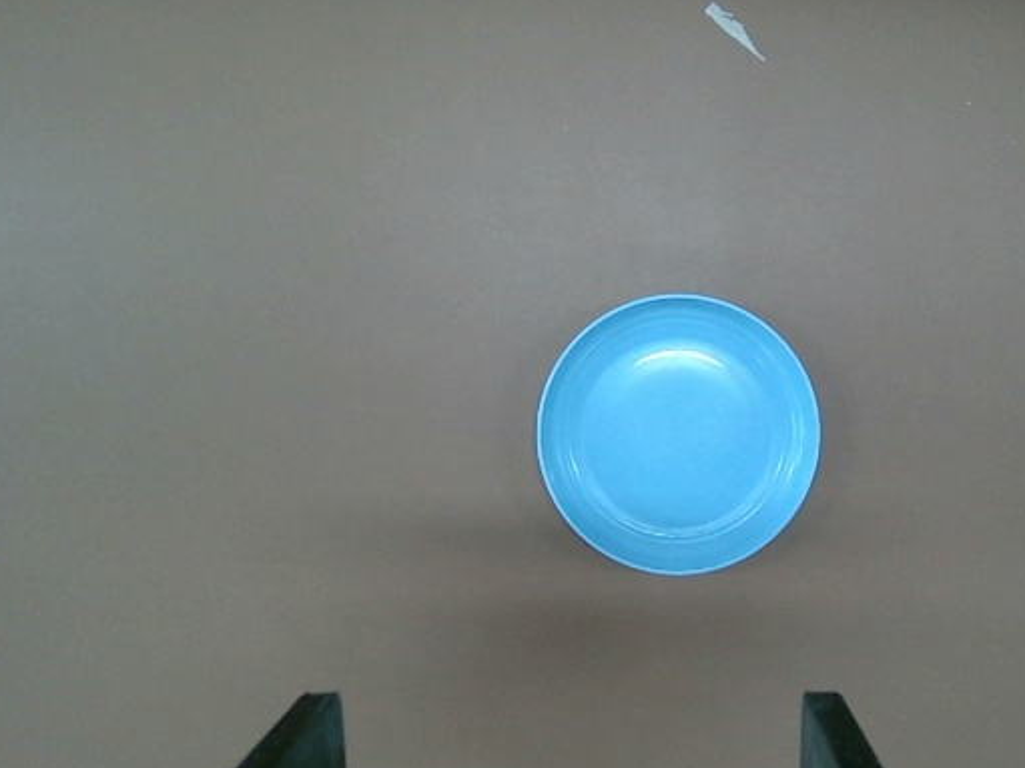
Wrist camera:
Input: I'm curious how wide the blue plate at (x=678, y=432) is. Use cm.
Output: about 19.8 centimeters
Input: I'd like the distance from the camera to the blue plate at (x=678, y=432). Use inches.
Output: about 22.0 inches
